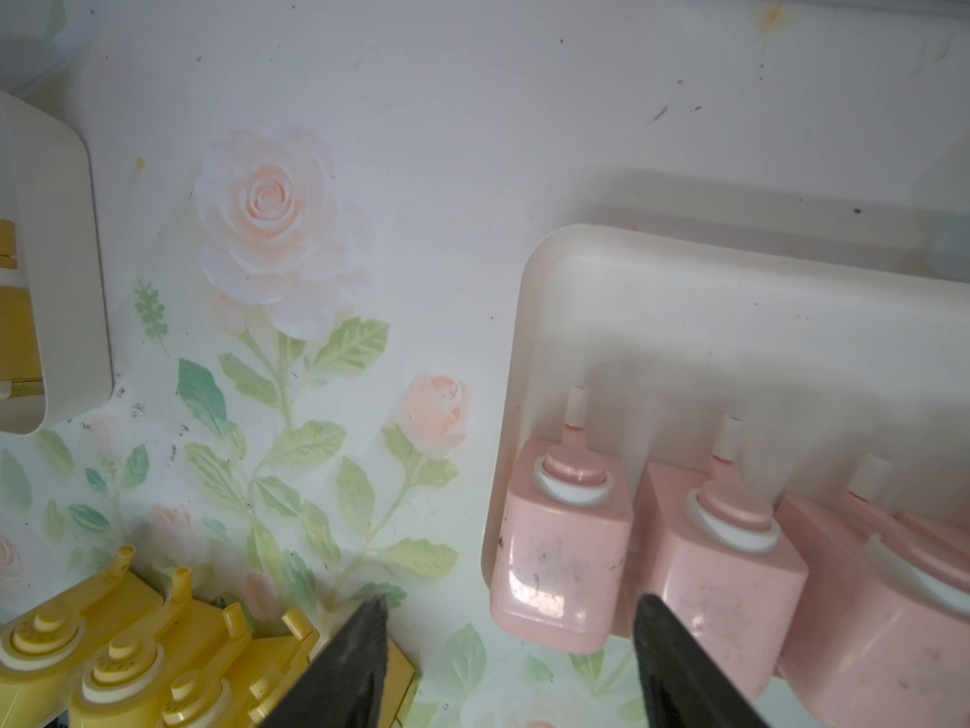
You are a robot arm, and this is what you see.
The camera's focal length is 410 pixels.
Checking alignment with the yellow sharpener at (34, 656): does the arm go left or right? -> left
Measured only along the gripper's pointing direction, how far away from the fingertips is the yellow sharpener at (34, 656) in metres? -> 0.082 m
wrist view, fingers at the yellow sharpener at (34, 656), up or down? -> down
